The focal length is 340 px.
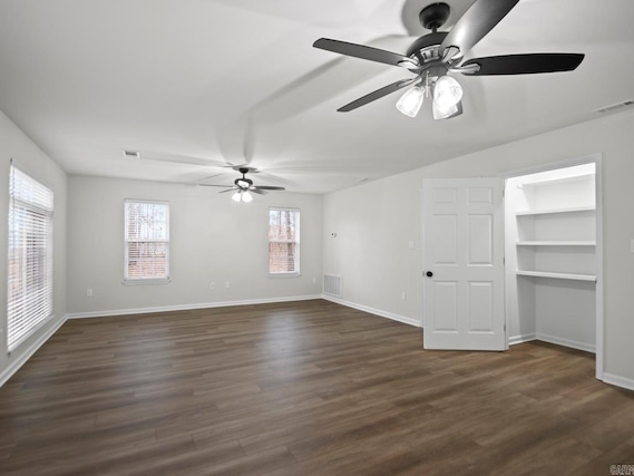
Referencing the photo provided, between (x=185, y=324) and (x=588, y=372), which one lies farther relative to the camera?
(x=185, y=324)

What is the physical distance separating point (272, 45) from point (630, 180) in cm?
340

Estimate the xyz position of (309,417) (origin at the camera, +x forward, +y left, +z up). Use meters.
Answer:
(2.60, 0.06, -1.37)

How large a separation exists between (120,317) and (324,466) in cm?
534

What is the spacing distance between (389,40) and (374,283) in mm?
4942

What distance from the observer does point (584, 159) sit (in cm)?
349

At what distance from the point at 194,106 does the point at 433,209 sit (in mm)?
3053

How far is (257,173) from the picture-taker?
574 centimetres

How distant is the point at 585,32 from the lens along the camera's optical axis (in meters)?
2.00

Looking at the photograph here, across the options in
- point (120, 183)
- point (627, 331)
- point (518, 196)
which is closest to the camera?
point (627, 331)

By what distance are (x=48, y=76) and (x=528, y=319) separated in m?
5.88

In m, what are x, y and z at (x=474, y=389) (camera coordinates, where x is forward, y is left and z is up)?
(3.12, -1.42, -1.38)

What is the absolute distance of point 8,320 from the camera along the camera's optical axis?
3.29 m

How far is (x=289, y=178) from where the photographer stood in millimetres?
6283

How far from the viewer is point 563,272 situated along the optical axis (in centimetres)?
457

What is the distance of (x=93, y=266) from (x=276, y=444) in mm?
5418

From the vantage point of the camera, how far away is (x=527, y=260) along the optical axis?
15.8 ft

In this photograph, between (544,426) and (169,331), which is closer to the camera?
(544,426)

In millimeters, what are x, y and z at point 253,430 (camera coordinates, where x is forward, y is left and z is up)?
(2408, 454, -1370)

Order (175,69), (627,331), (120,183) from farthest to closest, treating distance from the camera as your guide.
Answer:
1. (120,183)
2. (627,331)
3. (175,69)

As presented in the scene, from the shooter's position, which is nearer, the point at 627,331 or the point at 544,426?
the point at 544,426

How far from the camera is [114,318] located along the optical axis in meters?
5.91

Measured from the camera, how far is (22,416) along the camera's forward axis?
257 cm
